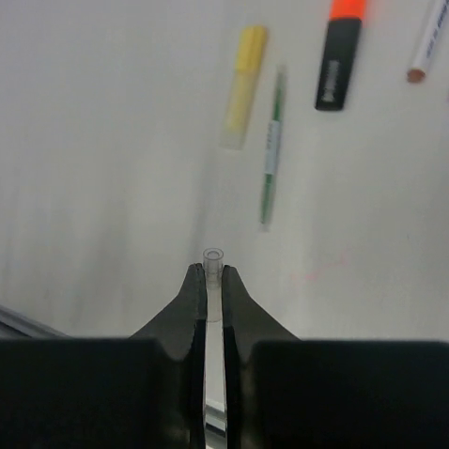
Measure longest side of the pale yellow highlighter at 244,87.
(A) 23.5cm (B) 11.4cm (C) 2.7cm (D) 5.5cm
Answer: (B) 11.4cm
Of the two, the pale yellow highlighter at 244,87 and the black highlighter at 340,54, which one is farther back?
(A) the black highlighter (B) the pale yellow highlighter
Answer: (B) the pale yellow highlighter
What would you say the width of the pale yellow highlighter at 244,87 is?
(A) 4.8cm (B) 2.3cm (C) 10.2cm
Answer: (B) 2.3cm
what's the real distance the pale yellow highlighter at 244,87 to the thin grey pen at 270,172
(A) 16.7cm (B) 2.3cm (C) 4.5cm (D) 8.6cm
Answer: (D) 8.6cm
